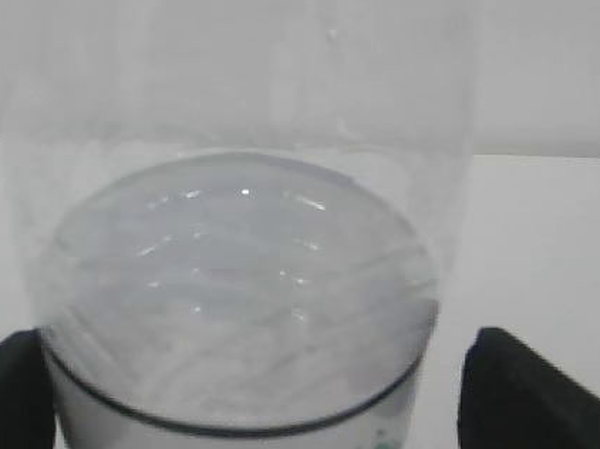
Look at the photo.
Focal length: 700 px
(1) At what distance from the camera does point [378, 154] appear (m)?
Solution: Maybe 0.376 metres.
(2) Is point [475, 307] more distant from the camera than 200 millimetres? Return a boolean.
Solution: true
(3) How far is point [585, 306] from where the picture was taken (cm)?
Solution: It's roughly 28.9 centimetres from the lens.
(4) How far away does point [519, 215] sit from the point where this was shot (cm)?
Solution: The depth is 33.6 centimetres.
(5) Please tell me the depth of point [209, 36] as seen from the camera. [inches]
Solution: Point [209, 36] sits about 13.8 inches away.
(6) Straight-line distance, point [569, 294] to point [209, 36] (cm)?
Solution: I get 20.6 centimetres.
